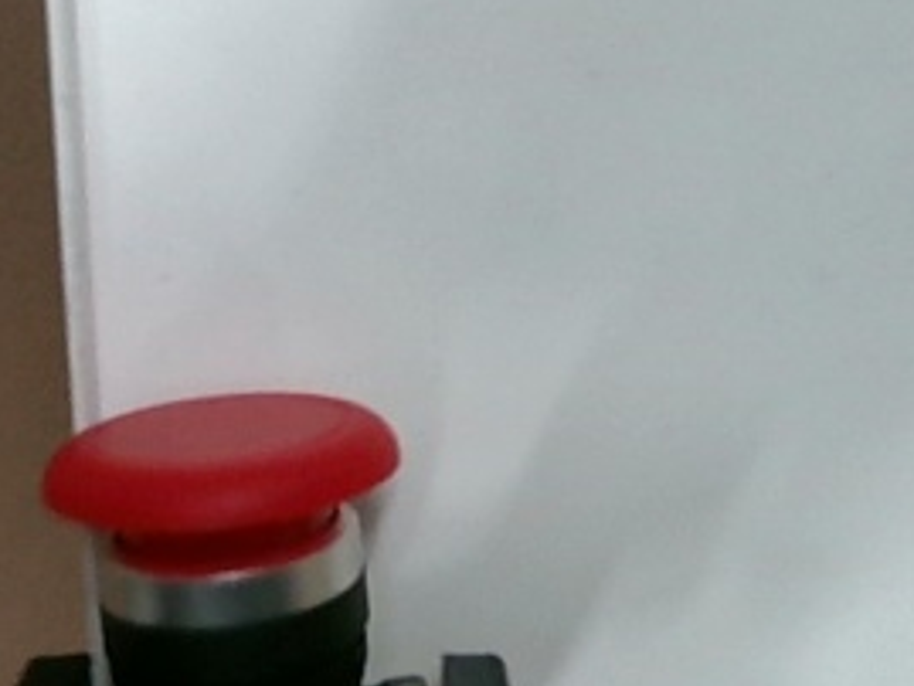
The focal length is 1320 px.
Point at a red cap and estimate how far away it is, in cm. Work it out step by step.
Pixel: (212, 483)
Edge pixels: (53, 507), (400, 457)
Apparent size = sqrt((400 - 53)^2 + (507 - 457)^2) = 351 px
True size ≈ 3.9 cm
Depth = focal length * true size / apparent size = 1320 * 3.9 / 351 = 14.7 cm
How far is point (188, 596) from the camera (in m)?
0.135
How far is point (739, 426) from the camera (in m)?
0.184
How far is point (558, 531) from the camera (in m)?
0.185
